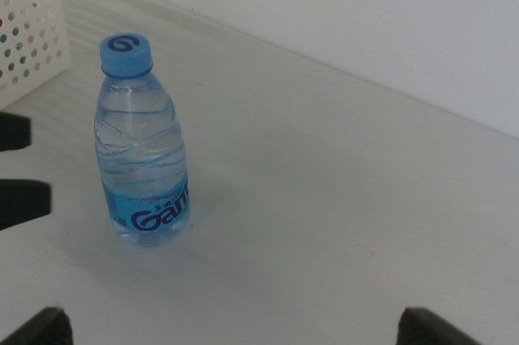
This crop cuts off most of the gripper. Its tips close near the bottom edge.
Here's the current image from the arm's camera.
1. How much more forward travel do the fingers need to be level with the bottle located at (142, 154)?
24.5 cm.
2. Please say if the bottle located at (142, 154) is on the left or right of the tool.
Left.
